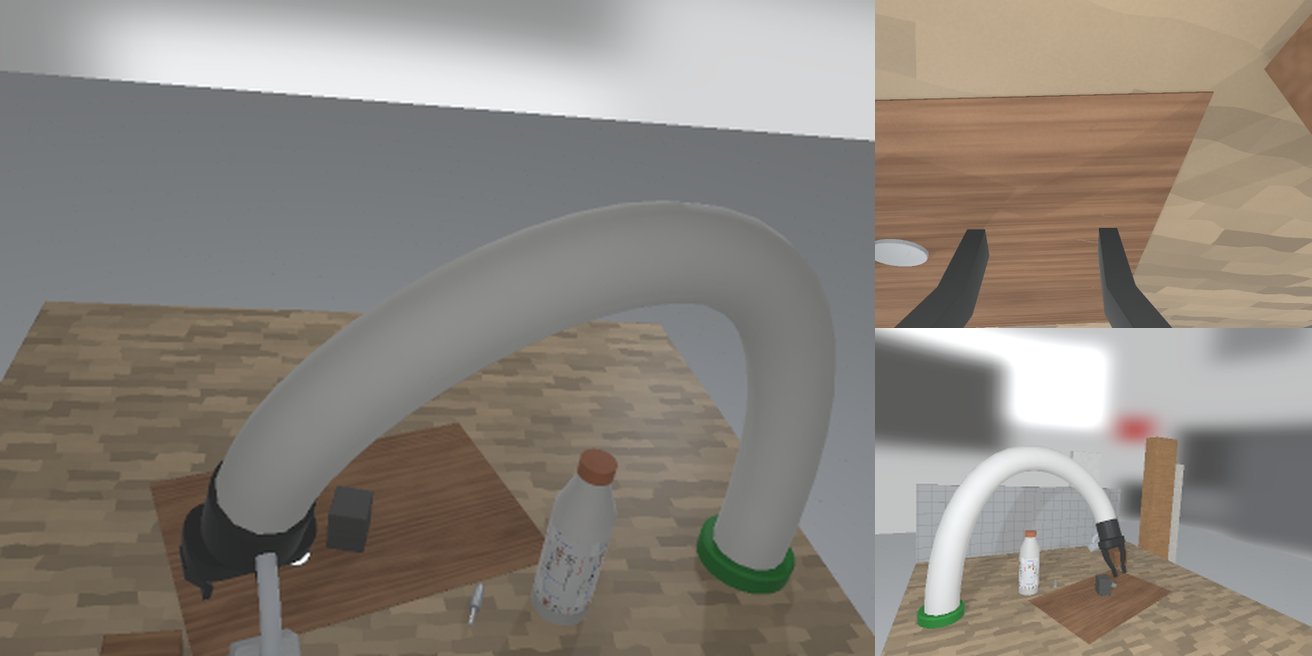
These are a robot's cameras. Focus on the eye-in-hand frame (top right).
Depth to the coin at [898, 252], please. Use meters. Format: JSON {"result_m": 0.129}
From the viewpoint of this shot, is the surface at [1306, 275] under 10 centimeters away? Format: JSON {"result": false}
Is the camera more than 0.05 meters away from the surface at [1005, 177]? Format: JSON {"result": true}
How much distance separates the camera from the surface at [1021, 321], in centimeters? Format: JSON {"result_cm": 23.4}
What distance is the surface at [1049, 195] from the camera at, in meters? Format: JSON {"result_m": 0.110}
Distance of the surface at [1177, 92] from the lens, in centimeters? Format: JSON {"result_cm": 8.0}
